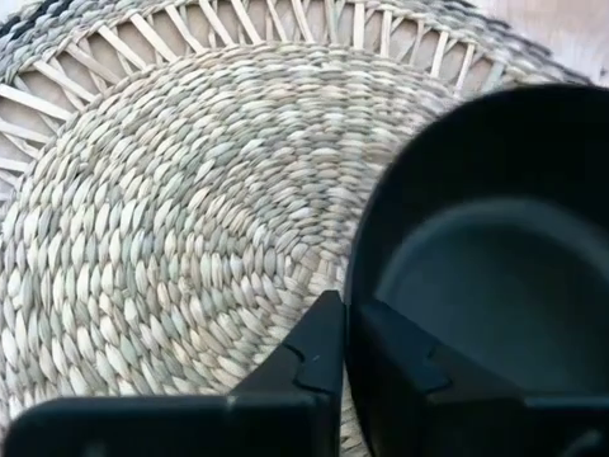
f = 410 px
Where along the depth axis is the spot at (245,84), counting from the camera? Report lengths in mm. 196 millimeters
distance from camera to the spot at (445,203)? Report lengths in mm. 146 millimeters
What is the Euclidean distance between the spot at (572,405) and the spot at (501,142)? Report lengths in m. 0.119 meters
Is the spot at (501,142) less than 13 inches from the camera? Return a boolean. True
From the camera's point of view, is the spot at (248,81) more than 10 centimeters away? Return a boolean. True
